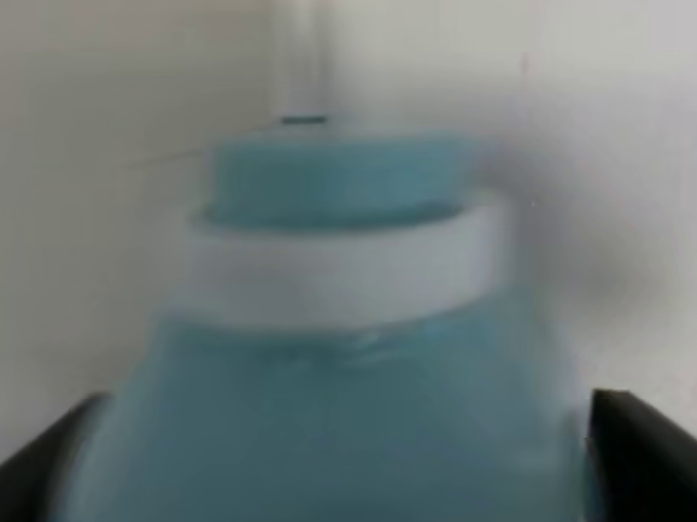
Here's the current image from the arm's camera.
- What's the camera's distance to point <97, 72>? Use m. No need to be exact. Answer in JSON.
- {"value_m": 0.12}
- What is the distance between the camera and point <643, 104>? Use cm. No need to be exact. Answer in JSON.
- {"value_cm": 11}
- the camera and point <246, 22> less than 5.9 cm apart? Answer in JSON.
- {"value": false}
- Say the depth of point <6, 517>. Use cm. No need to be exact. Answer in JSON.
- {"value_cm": 8}
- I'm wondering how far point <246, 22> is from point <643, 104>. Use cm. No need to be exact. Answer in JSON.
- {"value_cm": 6}
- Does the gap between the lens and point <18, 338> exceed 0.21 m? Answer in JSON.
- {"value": false}
